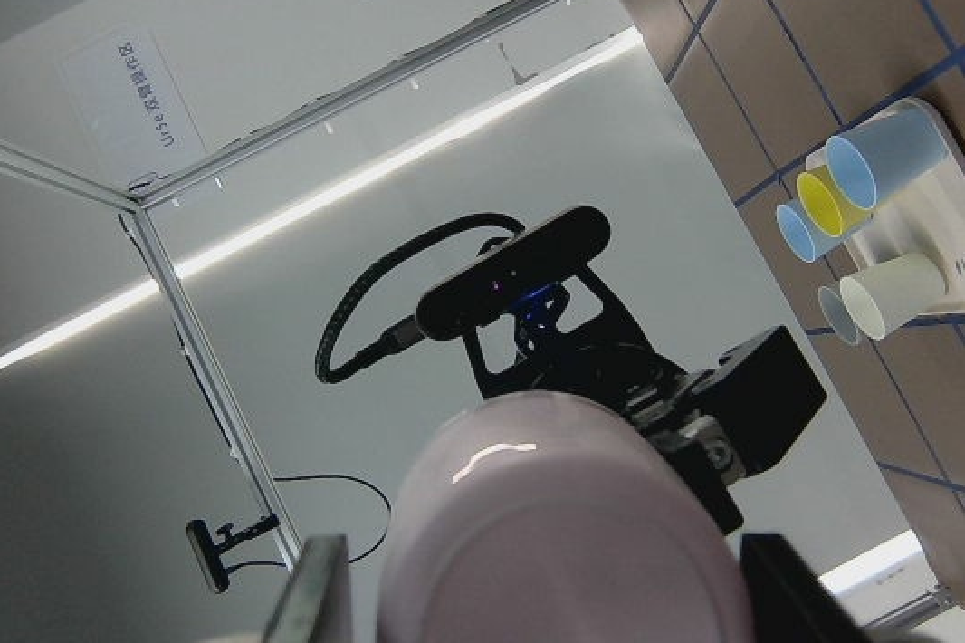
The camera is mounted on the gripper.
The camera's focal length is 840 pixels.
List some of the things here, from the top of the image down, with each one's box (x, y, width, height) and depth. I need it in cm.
1. blue cup: [826, 100, 123, 110], 75.2 cm
2. yellow cup: [797, 165, 74, 72], 88.8 cm
3. blue cup: [775, 197, 76, 66], 97.8 cm
4. white cup: [840, 252, 107, 89], 87.8 cm

